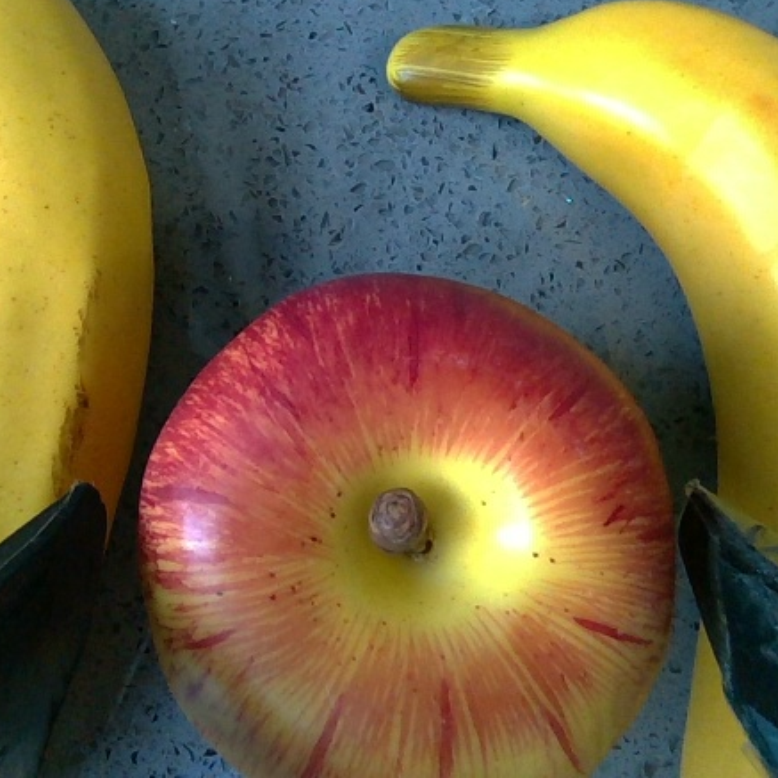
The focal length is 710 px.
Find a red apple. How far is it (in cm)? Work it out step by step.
Position in the image: (408, 522)
Edges: (141, 526), (672, 526)
Size in the image = 672 − 141 = 531 px
Physical size ≈ 6.3 cm
Depth = focal length × physical size ÷ size in the image = 710 × 6.3 ÷ 531 = 8.4 cm
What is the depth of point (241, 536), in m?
0.080
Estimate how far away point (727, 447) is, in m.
0.131
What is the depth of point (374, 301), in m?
0.086
